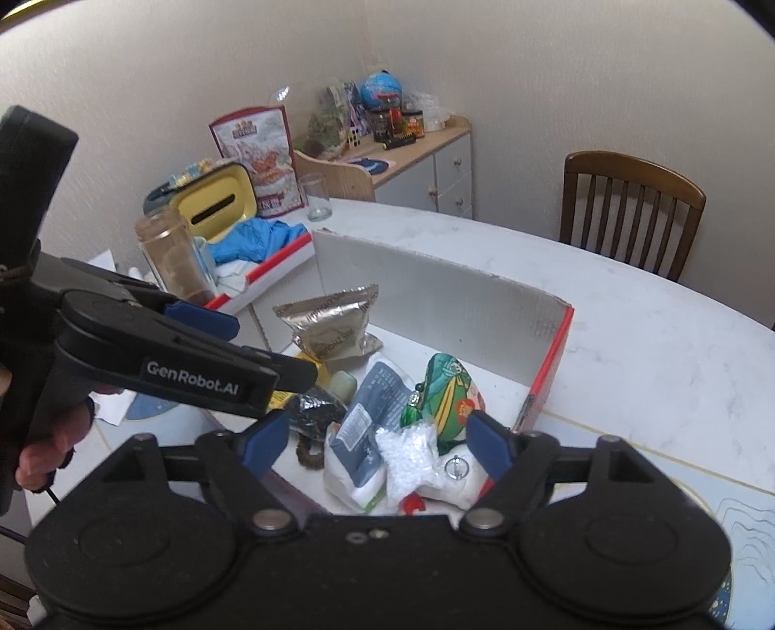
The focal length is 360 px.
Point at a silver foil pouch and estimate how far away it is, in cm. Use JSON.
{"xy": [334, 325], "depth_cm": 32.2}
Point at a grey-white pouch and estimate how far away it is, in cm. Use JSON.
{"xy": [373, 417], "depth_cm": 26.5}
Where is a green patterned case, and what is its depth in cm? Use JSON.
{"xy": [446, 388], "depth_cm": 27.5}
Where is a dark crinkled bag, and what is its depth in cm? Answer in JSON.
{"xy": [315, 412], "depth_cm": 27.9}
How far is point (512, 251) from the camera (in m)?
0.50
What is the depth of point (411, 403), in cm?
27.4
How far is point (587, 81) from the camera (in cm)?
71.7
